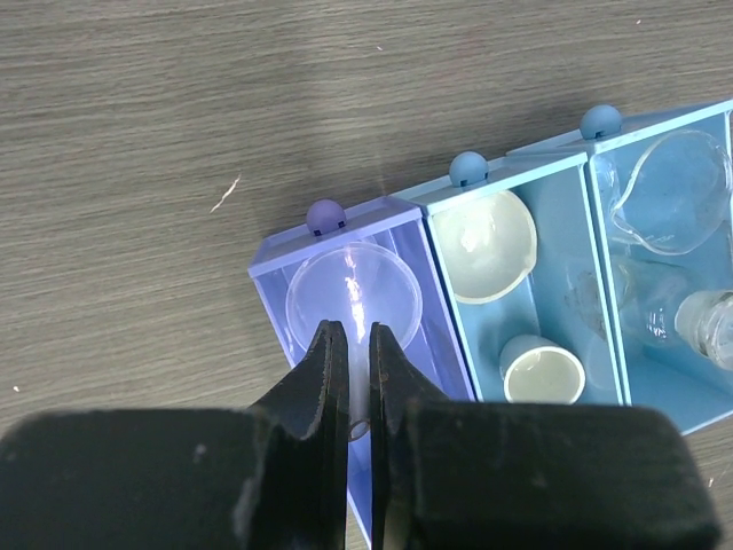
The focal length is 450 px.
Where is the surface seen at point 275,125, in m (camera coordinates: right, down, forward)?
(-0.049, -0.080, 0.237)

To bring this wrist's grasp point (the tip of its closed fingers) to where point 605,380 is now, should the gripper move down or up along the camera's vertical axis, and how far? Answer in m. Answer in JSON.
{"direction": "down", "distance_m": 0.036}

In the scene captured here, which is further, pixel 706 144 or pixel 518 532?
pixel 706 144

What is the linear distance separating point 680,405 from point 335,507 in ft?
0.86

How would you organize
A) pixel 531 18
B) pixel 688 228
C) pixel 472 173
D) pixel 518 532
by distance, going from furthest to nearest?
pixel 531 18 → pixel 688 228 → pixel 472 173 → pixel 518 532

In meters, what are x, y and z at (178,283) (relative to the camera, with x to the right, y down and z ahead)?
(-0.105, 0.003, 0.248)

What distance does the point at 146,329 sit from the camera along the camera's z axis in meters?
0.25

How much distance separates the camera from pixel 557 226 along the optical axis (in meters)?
0.23

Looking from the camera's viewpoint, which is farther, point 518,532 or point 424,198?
point 424,198

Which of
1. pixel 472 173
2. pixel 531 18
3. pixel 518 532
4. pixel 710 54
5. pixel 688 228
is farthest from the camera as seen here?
pixel 710 54

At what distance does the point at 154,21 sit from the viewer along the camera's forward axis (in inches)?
8.53

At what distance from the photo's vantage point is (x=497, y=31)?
9.63 inches

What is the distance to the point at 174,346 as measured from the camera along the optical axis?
25.6 centimetres

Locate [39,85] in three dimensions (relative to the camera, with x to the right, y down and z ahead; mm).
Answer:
(-159, -93, 215)

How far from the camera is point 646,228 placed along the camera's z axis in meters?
0.24

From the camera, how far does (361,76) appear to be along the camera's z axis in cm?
23.8

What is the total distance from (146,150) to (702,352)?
29.3cm

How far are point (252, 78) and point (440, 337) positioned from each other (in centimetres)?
16.5

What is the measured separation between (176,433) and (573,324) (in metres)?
0.25

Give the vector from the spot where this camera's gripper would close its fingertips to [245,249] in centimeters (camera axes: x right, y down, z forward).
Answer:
(-6.4, -3.4, 10.1)

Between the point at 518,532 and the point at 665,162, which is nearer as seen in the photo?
the point at 518,532

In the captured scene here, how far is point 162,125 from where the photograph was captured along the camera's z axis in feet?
0.75

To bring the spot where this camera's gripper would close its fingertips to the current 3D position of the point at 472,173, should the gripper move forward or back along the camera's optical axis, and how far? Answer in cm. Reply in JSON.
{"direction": "forward", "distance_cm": 5.6}

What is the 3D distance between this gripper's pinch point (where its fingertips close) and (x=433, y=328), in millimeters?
101

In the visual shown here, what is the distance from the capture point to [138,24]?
0.708 ft

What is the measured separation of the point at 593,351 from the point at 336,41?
21.0 cm

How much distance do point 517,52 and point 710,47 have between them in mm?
125
